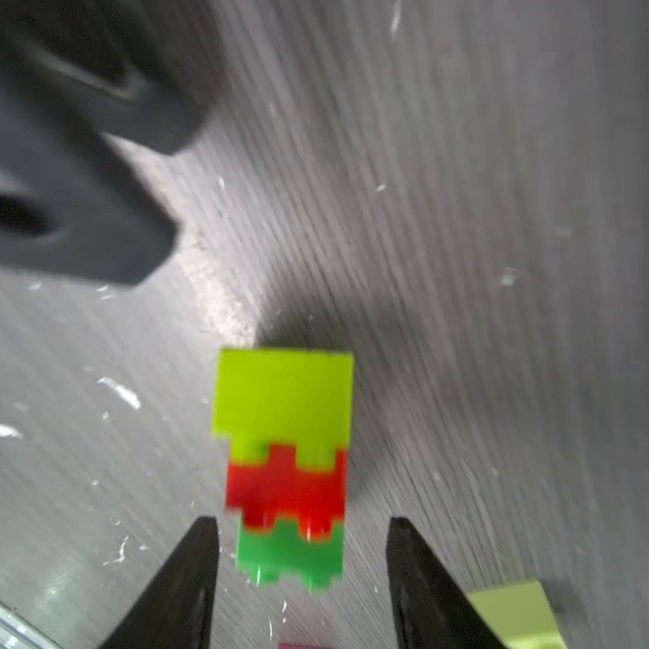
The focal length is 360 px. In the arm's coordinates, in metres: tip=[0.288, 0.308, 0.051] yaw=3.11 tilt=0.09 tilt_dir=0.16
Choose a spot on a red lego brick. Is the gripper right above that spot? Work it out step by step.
Red lego brick: pixel (270, 492)
Going straight down, the gripper lands at: (313, 535)
Gap right in the picture ≈ -0.010 m
Gap up in the picture ≈ 0.012 m
Picture right, in the arm's axes = (cos(yaw), sin(yaw)) = (cos(3.11), sin(3.11)) = (-1.000, 0.032)
Picture up, in the arm's axes = (-sin(yaw), cos(yaw)) = (-0.032, -1.000)
Move = gap right * picture right + gap up * picture up = -0.010 * (-1.000, 0.032) + 0.012 * (-0.032, -1.000) = (0.010, -0.012) m
New position = tip + move = (0.288, 0.308) + (0.010, -0.012) = (0.298, 0.296) m
Distance to move = sqrt(0.010^2 + (-0.012)^2) = 0.016 m
Lined up (within 0.02 m)? 0.016 < 0.02, so yes
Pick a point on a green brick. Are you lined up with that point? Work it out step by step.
Green brick: pixel (281, 390)
Going straight down, the gripper lands at: (313, 535)
Gap right in the picture ≈ -0.008 m
Gap up in the picture ≈ 0.037 m
Picture right, in the arm's axes = (cos(yaw), sin(yaw)) = (cos(3.11), sin(3.11)) = (-1.000, 0.032)
Picture up, in the arm's axes = (-sin(yaw), cos(yaw)) = (-0.032, -1.000)
Move = gap right * picture right + gap up * picture up = -0.008 * (-1.000, 0.032) + 0.037 * (-0.032, -1.000) = (0.007, -0.037) m
New position = tip + move = (0.288, 0.308) + (0.007, -0.037) = (0.295, 0.271) m
Distance to move = sqrt(0.007^2 + (-0.037)^2) = 0.038 m
Lined up (within 0.02 m)? 0.038 >= 0.02, so no
